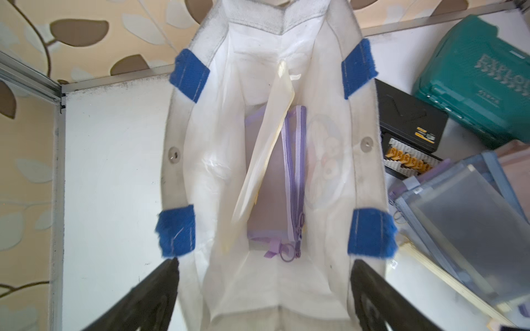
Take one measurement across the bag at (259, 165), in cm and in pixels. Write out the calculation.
True span ≈ 19.2 cm
Edge pixels: (162, 165), (382, 165)
Span in the image = 382 - 162 = 220 px
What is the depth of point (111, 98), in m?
0.42
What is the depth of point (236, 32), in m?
0.21
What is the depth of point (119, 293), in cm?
36.8
